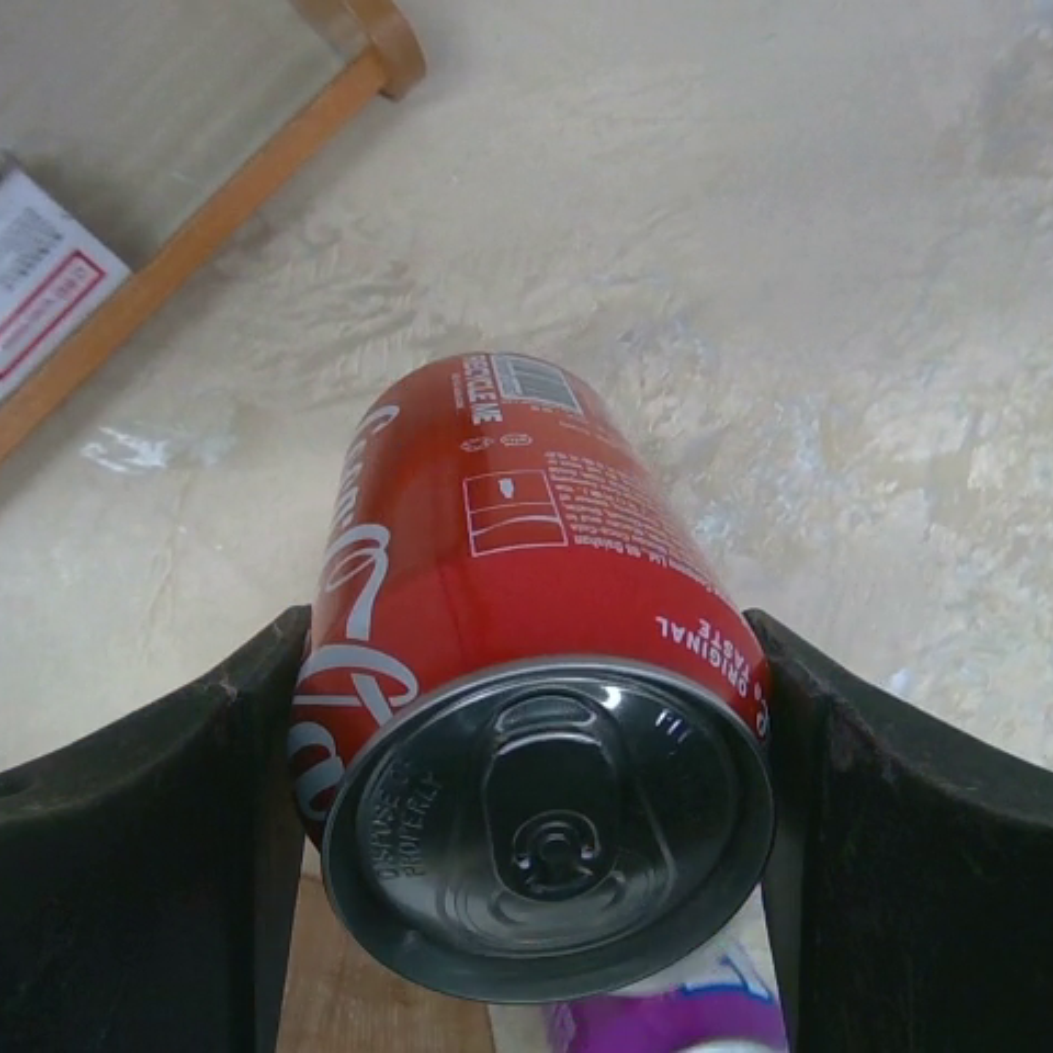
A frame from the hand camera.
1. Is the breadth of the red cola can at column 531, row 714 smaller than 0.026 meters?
no
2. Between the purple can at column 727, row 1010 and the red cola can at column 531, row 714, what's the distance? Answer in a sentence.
The distance is about 0.162 meters.
